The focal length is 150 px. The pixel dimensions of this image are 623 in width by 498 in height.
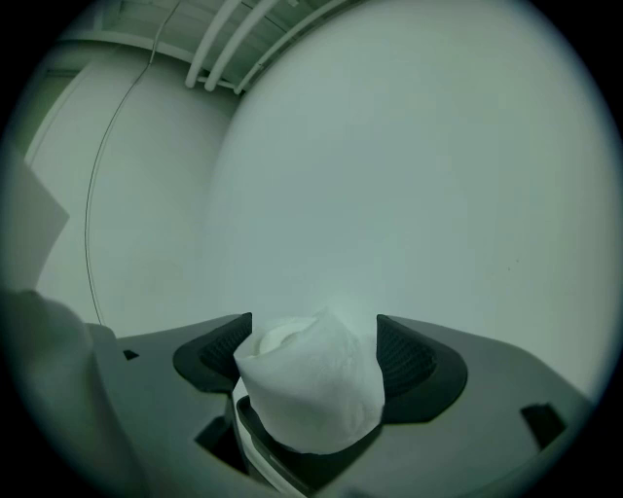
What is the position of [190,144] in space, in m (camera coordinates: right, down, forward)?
(-0.901, -0.761, 0.764)

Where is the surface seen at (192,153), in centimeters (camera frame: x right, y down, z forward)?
(-87.8, -68.9, 78.6)

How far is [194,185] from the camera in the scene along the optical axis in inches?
32.32

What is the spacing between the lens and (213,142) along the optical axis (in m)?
0.897

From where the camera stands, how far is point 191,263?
2.654 ft

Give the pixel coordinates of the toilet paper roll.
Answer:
(310, 384)

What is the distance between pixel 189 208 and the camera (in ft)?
2.642

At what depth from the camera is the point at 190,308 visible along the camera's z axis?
0.770 metres

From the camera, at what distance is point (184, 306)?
2.457 ft

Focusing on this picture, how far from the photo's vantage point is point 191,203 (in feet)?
2.669

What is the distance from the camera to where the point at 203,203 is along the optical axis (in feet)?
2.865
